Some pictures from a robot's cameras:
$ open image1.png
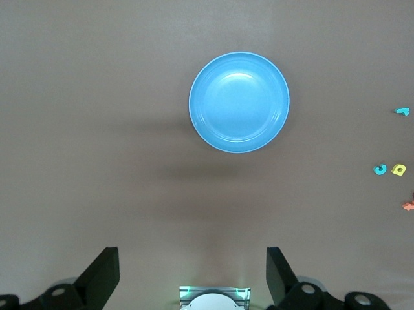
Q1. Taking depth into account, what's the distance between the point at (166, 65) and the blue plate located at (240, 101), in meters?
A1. 0.163

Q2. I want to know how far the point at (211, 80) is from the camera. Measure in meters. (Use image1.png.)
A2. 0.492

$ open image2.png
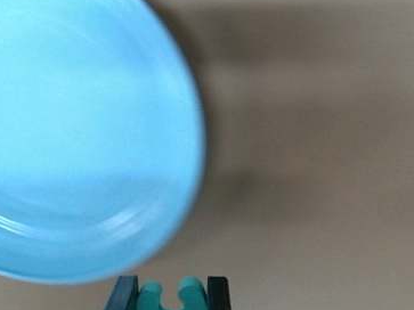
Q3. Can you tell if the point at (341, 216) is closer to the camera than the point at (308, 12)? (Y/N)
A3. N

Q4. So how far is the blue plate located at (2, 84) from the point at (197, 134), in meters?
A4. 0.113

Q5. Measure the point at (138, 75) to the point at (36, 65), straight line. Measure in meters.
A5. 0.056

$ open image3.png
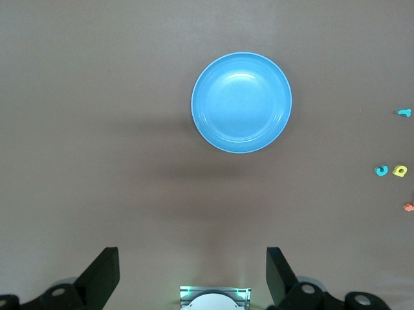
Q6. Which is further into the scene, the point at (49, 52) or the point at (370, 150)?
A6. point at (370, 150)

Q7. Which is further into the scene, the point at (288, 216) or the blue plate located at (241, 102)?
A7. point at (288, 216)

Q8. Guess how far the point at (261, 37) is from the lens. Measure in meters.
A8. 0.472

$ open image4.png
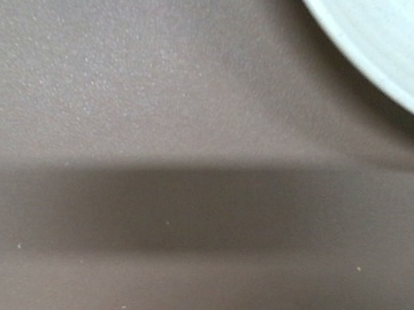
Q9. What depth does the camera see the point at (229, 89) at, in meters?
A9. 0.145

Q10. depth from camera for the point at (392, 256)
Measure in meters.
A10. 0.155

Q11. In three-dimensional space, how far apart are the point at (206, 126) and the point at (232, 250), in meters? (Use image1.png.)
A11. 0.327

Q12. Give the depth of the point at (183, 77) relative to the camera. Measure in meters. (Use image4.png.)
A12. 0.143

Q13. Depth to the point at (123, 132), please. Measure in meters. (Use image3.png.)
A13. 0.532

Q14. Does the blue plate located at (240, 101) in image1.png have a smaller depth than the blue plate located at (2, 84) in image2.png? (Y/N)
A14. N

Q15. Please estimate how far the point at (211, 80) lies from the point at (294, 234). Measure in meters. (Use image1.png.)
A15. 0.419

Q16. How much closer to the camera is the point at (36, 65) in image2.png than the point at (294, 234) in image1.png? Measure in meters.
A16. 0.389

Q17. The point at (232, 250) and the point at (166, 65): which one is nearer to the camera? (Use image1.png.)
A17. point at (166, 65)

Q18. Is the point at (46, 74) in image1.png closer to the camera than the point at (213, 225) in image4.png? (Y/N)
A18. N

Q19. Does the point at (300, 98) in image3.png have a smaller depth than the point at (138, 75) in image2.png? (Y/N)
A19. N

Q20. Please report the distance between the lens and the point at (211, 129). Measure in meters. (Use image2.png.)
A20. 0.241

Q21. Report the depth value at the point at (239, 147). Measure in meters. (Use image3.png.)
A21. 0.527

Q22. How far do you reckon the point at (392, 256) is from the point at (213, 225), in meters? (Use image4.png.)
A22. 0.062

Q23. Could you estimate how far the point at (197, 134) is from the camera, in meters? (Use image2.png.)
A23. 0.217

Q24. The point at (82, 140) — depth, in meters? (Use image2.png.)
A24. 0.247

